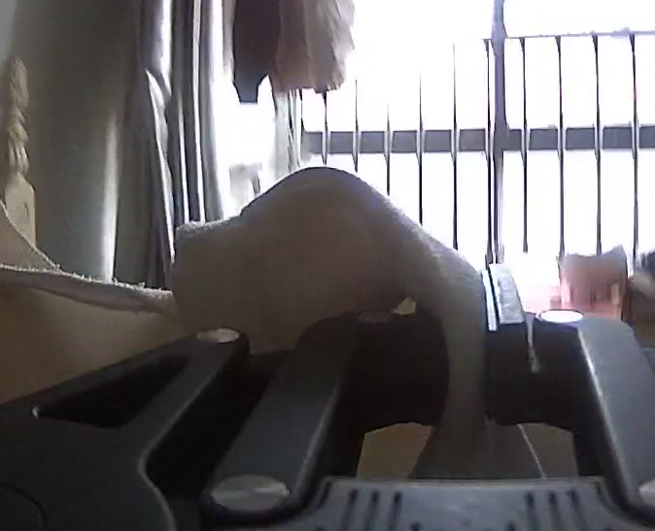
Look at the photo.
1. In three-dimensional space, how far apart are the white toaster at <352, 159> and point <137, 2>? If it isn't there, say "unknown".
unknown
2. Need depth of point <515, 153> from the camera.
239 centimeters.
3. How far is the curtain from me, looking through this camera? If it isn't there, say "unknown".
197 centimeters.
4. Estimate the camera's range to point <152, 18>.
189 centimeters.
